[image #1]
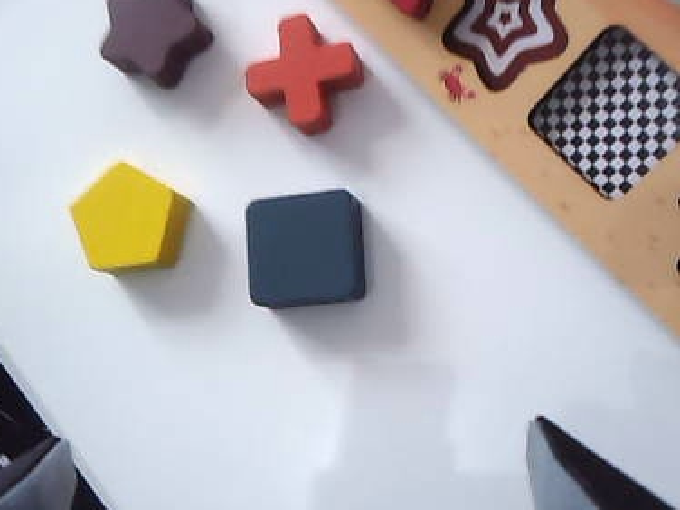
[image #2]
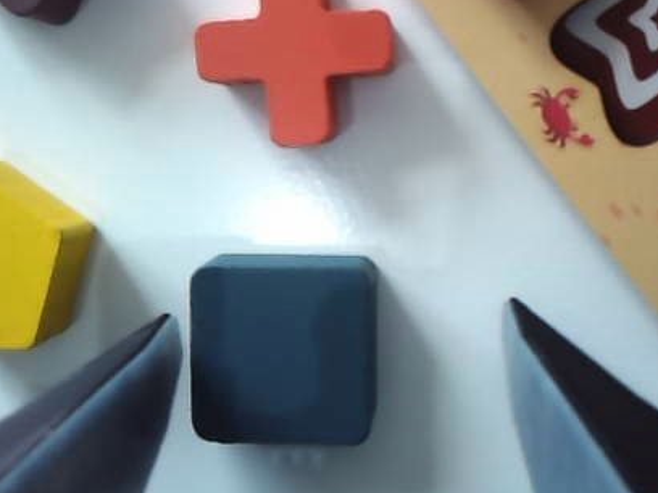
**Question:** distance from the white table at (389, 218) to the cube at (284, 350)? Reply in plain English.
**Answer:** Around 3.3 cm.

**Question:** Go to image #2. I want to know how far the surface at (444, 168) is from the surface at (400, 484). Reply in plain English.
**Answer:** Estimated: 6.8 cm.

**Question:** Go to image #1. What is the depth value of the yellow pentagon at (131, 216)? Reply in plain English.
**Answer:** Around 26.9 cm.

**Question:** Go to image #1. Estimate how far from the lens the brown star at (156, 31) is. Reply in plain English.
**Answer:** I'd estimate 27.8 cm.

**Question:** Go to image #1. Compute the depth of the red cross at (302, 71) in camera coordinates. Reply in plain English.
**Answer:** Estimated at 26.3 cm.

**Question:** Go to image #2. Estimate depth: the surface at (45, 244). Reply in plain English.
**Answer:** Close to 14.7 cm.

